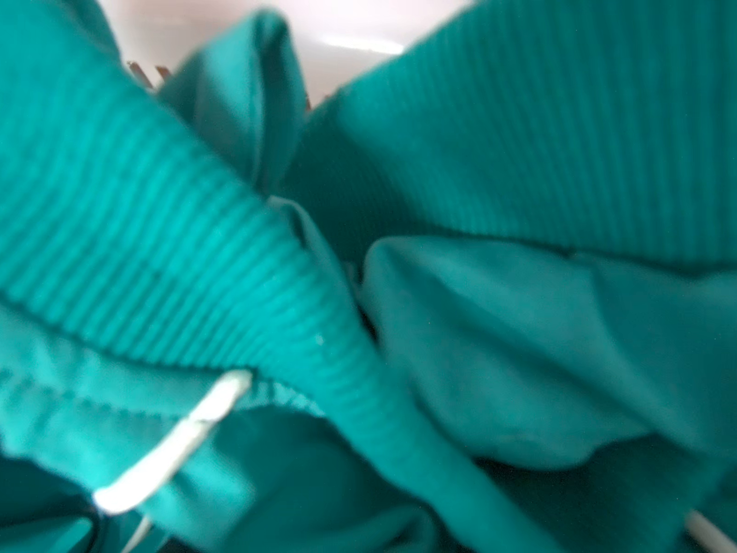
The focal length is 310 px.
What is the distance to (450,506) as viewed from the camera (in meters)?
0.060

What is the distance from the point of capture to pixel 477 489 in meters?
0.060

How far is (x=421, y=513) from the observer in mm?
63

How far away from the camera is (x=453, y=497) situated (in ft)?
0.197

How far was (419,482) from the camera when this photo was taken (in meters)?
0.061
